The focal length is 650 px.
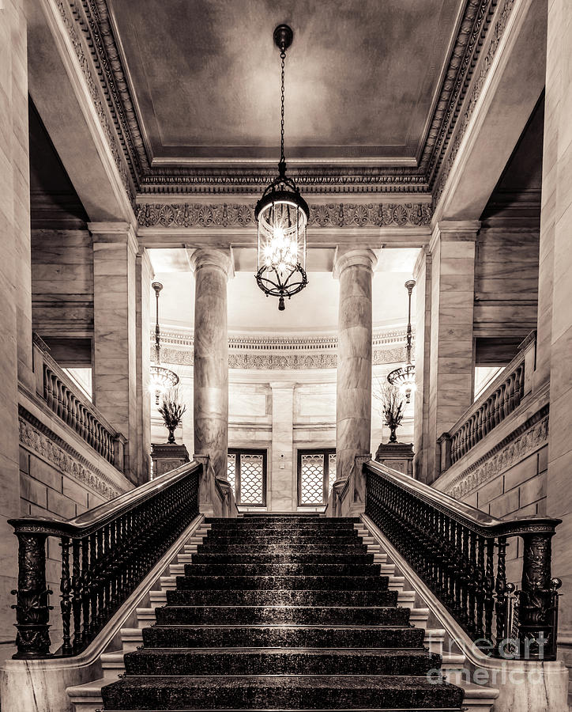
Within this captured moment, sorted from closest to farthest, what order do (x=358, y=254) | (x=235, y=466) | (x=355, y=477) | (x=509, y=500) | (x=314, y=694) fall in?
(x=314, y=694) → (x=509, y=500) → (x=355, y=477) → (x=358, y=254) → (x=235, y=466)

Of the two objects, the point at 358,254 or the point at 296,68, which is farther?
the point at 358,254

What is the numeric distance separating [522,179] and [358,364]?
3589 millimetres

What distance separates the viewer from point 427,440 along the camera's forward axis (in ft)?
31.7

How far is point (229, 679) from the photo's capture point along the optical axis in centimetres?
363

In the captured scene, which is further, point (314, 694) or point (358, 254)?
point (358, 254)

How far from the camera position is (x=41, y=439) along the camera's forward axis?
554 centimetres

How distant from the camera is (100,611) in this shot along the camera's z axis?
406 cm

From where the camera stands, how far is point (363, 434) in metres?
9.67

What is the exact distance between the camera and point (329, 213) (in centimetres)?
1032

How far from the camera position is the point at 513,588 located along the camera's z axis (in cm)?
350

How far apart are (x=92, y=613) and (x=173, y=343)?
489 inches

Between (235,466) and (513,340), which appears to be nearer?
(513,340)

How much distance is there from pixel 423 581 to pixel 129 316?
6.36m

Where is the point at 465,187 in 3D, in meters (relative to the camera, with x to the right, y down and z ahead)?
(2.48, -2.32, 8.92)

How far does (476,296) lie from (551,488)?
5.80 meters

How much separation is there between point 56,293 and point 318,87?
487cm

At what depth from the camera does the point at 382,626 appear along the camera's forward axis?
4332mm

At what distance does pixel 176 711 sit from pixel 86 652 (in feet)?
2.05

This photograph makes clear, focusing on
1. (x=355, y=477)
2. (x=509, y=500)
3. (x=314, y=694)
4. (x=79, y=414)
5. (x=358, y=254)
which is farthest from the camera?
(x=358, y=254)

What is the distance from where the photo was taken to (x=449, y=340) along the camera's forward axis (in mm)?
9594

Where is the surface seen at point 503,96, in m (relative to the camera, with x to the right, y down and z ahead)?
(2.44, -2.91, 7.24)

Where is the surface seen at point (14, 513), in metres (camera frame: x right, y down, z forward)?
(-1.87, 1.09, 4.46)
